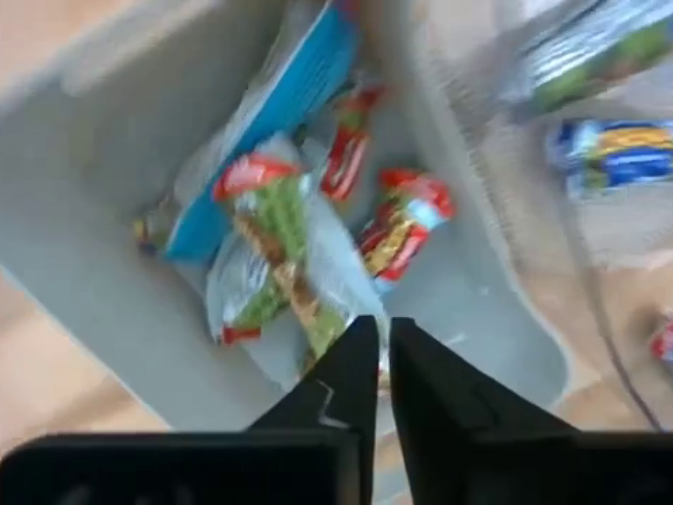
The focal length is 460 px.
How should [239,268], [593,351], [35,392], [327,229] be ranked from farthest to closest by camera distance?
[593,351], [35,392], [239,268], [327,229]

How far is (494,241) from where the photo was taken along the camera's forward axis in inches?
9.18

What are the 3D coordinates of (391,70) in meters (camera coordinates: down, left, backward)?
(-0.077, -0.023, -0.192)

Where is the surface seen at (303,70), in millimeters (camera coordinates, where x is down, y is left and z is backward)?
(-61, 11, -152)

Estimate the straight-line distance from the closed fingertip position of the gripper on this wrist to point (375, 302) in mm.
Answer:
81

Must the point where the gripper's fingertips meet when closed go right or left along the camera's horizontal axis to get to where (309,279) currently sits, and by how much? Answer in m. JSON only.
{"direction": "left", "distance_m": 0.022}

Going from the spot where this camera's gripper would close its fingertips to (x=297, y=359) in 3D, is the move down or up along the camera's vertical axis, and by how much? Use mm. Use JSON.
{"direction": "down", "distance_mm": 37}

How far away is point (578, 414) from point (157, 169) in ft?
0.996

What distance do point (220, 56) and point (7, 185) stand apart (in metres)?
0.085

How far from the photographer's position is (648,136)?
19.9 centimetres

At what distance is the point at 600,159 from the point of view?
0.652ft

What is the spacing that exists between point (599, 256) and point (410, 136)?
134 millimetres

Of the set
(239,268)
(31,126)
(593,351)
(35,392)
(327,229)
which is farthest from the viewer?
(593,351)

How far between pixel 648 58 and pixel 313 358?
196 millimetres

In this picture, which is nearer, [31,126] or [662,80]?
[31,126]

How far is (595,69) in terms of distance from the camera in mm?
177

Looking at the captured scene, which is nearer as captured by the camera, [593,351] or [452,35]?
[452,35]

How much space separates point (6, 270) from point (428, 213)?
149 mm

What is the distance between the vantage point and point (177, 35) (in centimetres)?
15.1

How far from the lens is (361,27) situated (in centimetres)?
16.6

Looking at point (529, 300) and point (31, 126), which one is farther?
point (529, 300)

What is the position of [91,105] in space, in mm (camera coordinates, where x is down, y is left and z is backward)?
(-51, 85, -158)

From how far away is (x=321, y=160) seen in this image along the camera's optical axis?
0.599 feet

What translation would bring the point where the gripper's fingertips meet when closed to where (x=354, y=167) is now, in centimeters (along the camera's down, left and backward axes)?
(-5.5, 0.4, -7.6)

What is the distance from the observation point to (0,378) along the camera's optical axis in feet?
0.737

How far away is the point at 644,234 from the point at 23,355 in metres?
0.331

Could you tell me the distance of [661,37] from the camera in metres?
0.180
